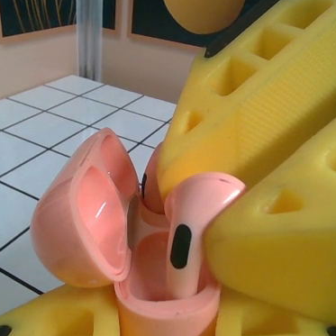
Question: Report the depth value at the salmon-pink charging case at column 163, row 320. Use a full sentence.
Answer: The camera's distance to the salmon-pink charging case at column 163, row 320 comes out to 0.063 m.

Question: I'd like to know which is nearer the camera: the surface at column 222, row 2 or the surface at column 95, row 303. Use a full sentence.
Answer: In the comparison between the surface at column 222, row 2 and the surface at column 95, row 303, the closer to the camera is the surface at column 95, row 303.

Question: How far away does the salmon-pink earbud at column 197, row 224 sit from the point where this was shot? Use a full sentence.
Answer: The camera sees the salmon-pink earbud at column 197, row 224 at a depth of 0.063 m.

Question: hey which is further back, the surface at column 232, row 131 or the surface at column 87, row 47
Use a full sentence.
Answer: Between the surface at column 232, row 131 and the surface at column 87, row 47, the greater distance from the camera belongs to the surface at column 87, row 47.

Question: Need depth of the surface at column 209, row 40 from the camera. Use a full sentence.
Answer: The depth of the surface at column 209, row 40 is 0.716 m.

Question: Estimate how far from the lens the surface at column 202, row 168 is. Use a full sentence.
Answer: In camera coordinates, the surface at column 202, row 168 has a depth of 0.078 m.

Question: Checking: how far is the surface at column 208, row 197 from my camera right now? Use a full sentence.
Answer: The surface at column 208, row 197 lies at roughly 0.064 m from the camera.

